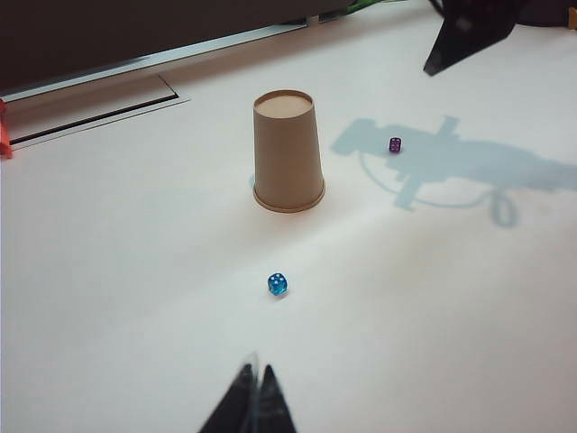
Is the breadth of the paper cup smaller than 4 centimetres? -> no
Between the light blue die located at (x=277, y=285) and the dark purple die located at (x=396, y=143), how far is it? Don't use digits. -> twenty-three centimetres
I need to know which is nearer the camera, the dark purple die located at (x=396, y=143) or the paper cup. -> the paper cup
